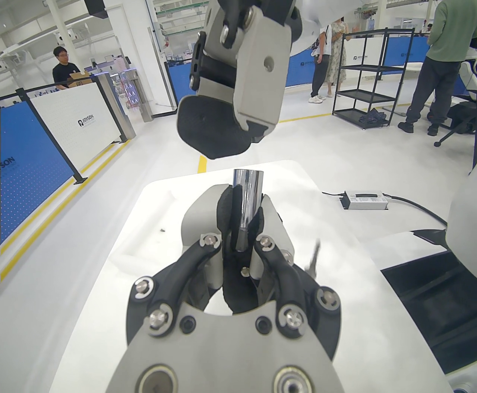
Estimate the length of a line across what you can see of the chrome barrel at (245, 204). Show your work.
Real size ≈ 4.9 cm
Endpoints: (242, 251), (248, 169)
Size in pixels = √((248 − 242)² + (251 − 169)²) = 82 px
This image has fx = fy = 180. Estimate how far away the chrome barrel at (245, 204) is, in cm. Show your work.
Distance from the camera = focal length × real size / size in pixels = 180 × 4.9 / 82 = 10.8 cm
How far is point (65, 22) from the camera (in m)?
3.650
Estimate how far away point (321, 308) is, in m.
0.066
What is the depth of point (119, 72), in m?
4.099
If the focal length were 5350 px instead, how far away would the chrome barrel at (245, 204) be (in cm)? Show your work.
Distance from the camera = focal length × real size / size in pixels = 5350 × 4.9 / 82 = 319.7 cm
